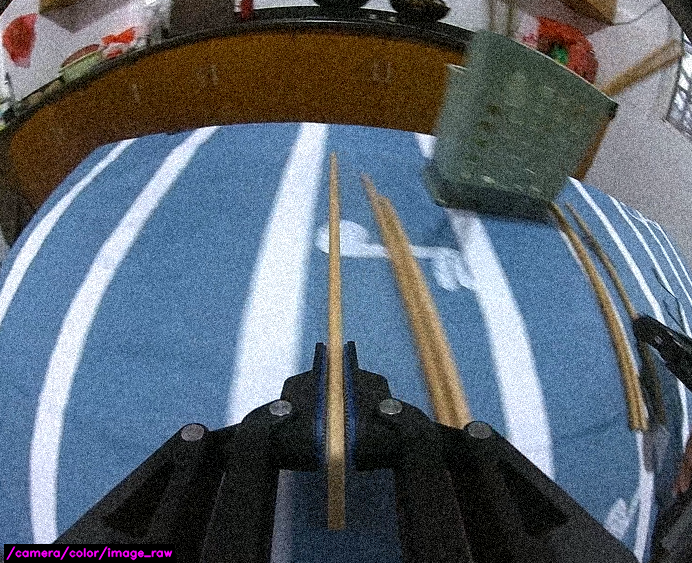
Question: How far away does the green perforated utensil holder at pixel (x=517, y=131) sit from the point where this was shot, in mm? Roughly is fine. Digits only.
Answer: 156

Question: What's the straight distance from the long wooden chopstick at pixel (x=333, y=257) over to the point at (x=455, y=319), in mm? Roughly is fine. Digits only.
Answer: 77

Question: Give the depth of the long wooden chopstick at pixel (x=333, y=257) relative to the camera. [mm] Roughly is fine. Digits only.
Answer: 160

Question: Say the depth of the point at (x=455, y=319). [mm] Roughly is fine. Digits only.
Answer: 149

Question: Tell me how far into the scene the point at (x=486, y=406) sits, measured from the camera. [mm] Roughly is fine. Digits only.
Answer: 119

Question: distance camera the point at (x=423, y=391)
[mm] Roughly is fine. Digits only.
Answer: 123

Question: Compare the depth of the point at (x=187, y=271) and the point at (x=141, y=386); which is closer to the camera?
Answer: point at (x=141, y=386)

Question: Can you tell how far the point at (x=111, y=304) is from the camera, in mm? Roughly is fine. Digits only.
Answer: 130

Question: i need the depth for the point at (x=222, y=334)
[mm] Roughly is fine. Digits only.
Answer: 131

